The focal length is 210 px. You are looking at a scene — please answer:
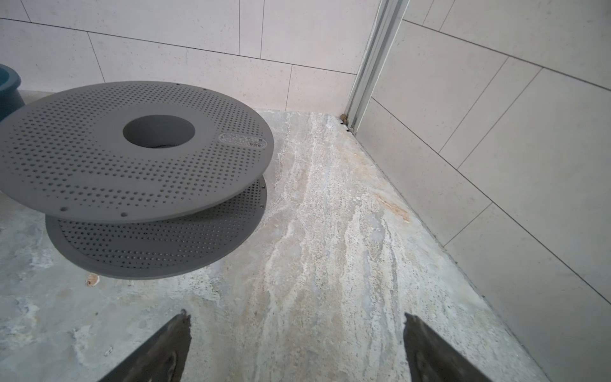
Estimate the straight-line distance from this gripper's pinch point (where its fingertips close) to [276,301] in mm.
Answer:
87

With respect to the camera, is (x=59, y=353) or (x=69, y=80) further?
(x=69, y=80)

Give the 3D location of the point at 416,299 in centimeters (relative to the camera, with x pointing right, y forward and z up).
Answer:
(11.6, 20.4, -8.3)

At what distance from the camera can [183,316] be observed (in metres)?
0.090

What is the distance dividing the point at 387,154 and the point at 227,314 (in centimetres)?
38.7

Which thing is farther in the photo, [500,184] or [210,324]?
[500,184]

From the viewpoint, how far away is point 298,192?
273 millimetres

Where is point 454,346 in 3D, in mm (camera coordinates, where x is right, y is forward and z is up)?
(135, 181, -111)

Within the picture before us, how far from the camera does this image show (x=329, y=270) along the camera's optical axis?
206 millimetres

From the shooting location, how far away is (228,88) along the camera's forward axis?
1.330 ft

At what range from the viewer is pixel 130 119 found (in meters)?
0.191

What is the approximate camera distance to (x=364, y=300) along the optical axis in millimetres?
193

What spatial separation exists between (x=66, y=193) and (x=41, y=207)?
0.012 metres

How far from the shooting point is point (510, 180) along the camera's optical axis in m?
0.248

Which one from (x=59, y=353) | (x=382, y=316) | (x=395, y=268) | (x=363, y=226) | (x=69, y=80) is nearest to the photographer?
(x=59, y=353)

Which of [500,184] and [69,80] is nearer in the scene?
[500,184]

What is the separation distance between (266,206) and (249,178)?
8.0 centimetres

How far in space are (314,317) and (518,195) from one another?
0.866ft

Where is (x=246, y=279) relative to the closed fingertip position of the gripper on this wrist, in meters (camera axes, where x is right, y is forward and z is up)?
(-0.040, 0.090, -0.009)

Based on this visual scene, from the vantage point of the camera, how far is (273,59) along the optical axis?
0.392m

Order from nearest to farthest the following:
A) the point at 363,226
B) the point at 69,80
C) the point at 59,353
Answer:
the point at 59,353
the point at 363,226
the point at 69,80

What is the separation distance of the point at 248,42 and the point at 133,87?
0.220 meters

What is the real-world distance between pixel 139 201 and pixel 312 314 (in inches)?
5.77

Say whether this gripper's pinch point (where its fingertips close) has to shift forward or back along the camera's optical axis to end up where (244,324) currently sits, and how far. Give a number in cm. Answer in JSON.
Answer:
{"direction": "forward", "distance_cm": 6.6}

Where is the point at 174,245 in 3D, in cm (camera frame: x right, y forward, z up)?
(-10.5, 18.8, -3.3)

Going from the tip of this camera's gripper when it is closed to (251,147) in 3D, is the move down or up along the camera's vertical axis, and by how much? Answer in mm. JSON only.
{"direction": "up", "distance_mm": 100}

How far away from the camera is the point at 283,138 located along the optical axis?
0.354m
